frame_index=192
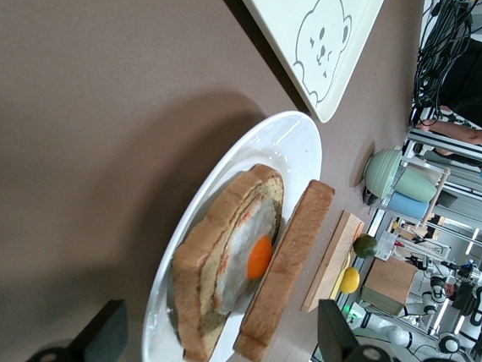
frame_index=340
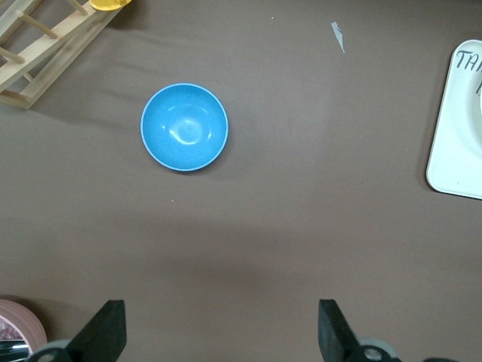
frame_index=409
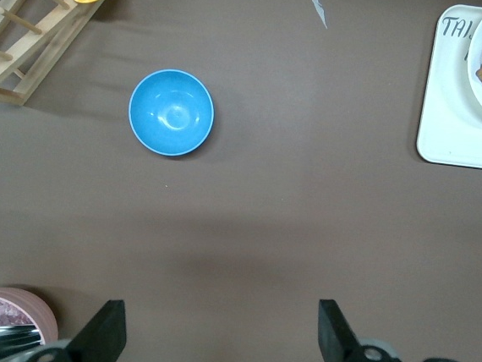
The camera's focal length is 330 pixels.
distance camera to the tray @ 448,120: 57 centimetres
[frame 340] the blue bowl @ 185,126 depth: 55 centimetres
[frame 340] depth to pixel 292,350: 59 centimetres
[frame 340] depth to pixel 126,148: 56 centimetres
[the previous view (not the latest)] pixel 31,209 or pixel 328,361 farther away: pixel 31,209
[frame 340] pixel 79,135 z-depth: 56 centimetres
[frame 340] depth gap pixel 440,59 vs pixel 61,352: 46 centimetres
